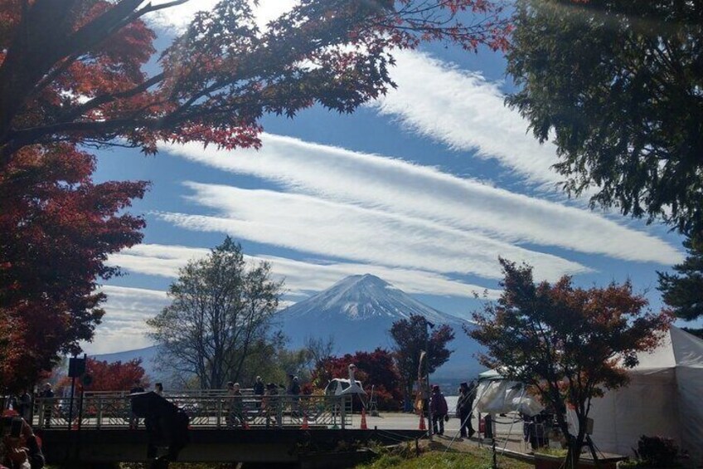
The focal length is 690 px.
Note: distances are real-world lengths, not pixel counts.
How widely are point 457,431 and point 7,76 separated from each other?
827 inches

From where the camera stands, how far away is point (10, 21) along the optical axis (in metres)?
6.89

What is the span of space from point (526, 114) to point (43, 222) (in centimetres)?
996

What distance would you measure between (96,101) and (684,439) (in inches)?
591

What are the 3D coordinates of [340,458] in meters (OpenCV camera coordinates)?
(-0.31, 6.30, 19.47)

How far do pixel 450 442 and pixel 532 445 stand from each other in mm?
2127

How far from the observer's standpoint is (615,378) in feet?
45.6

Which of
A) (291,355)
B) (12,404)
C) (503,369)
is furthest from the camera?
(291,355)

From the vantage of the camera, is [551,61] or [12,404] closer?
[551,61]

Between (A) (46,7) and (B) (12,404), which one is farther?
(B) (12,404)

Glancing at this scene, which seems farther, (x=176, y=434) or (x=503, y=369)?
(x=503, y=369)

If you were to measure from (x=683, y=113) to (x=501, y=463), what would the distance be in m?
8.27

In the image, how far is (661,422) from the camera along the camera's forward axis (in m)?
16.1

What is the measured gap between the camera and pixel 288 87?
5965mm

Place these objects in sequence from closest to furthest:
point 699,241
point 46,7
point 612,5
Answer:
point 46,7
point 612,5
point 699,241

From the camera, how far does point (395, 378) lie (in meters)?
44.3

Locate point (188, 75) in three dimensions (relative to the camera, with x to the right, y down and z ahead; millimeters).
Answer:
(-1421, -1381, 6035)

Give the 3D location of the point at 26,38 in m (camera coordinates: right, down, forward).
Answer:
(-2.62, -1.57, 5.57)

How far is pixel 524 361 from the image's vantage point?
45.5 ft

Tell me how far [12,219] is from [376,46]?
7.77 m

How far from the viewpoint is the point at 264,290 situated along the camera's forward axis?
37.7 metres

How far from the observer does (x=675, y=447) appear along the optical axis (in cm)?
1414

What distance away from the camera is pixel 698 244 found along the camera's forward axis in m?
19.6
